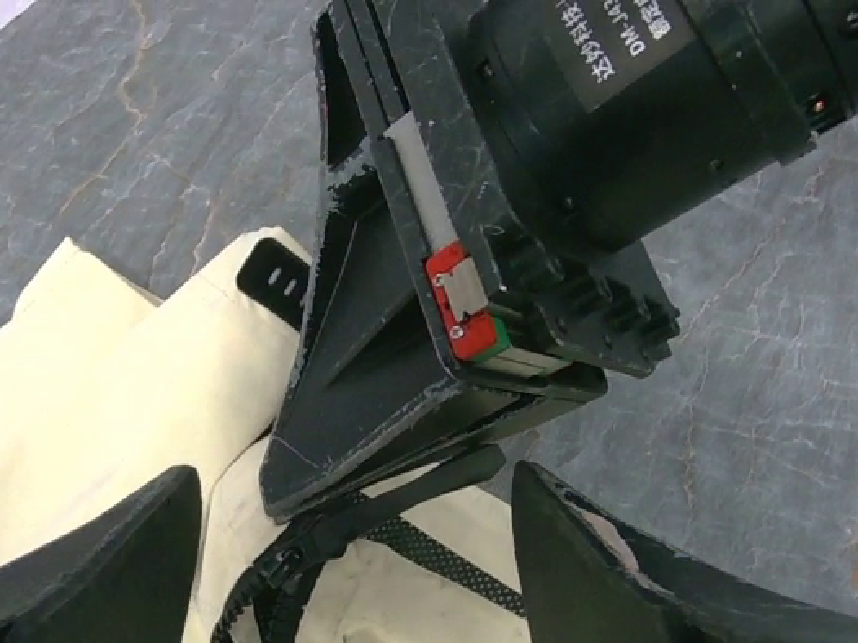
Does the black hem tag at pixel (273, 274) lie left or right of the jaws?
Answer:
Looks like left.
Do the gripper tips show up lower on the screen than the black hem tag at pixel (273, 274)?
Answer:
Yes.
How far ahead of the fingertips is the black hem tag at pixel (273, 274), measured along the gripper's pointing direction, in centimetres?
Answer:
About 9.3 cm along the axis.
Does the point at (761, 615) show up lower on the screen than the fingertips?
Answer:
Yes.
